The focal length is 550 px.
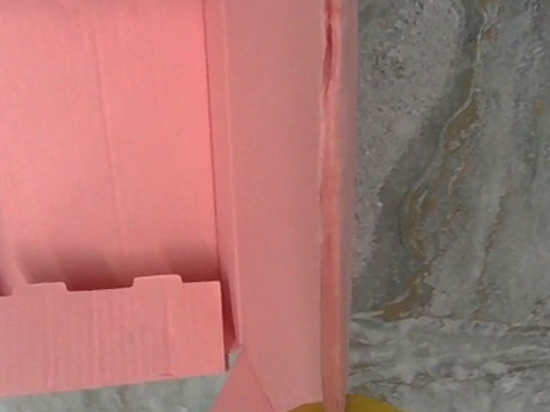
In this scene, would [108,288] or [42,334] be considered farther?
[108,288]

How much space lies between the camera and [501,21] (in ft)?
0.845

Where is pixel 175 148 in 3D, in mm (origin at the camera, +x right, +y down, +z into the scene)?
(-41, -24, 234)

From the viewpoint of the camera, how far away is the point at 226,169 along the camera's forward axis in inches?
8.46

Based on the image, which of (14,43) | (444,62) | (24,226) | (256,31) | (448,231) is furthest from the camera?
(448,231)

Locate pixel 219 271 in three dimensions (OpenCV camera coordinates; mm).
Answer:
(-24, 30, 251)

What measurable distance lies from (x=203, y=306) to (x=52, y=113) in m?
0.096

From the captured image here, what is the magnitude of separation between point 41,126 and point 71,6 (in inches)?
1.87

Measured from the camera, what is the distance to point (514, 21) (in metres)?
0.259

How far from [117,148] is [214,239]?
56 mm

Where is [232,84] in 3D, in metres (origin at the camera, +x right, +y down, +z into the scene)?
(-0.015, -0.043, 0.196)

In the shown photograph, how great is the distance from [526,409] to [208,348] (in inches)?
8.48

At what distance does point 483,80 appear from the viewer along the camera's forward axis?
263mm

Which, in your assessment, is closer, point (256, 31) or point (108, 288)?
point (256, 31)

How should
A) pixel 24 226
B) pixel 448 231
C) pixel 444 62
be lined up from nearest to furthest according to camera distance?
pixel 24 226
pixel 444 62
pixel 448 231

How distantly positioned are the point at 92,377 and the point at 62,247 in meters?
0.056

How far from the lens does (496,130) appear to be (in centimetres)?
27.1

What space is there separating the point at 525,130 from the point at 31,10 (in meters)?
0.231

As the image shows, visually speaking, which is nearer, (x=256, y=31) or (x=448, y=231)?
(x=256, y=31)

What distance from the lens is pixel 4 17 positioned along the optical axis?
0.209 metres

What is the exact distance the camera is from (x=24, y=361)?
0.707 feet

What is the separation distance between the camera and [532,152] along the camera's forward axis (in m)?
0.277

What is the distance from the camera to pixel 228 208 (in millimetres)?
221
